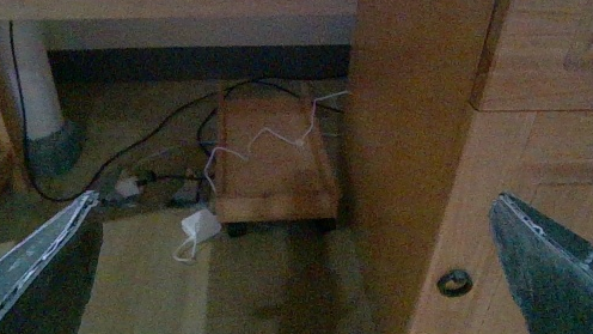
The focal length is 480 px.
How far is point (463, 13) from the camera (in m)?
0.45
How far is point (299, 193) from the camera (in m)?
0.96
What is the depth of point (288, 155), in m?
1.07
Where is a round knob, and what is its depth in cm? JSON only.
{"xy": [456, 283], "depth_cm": 55.5}
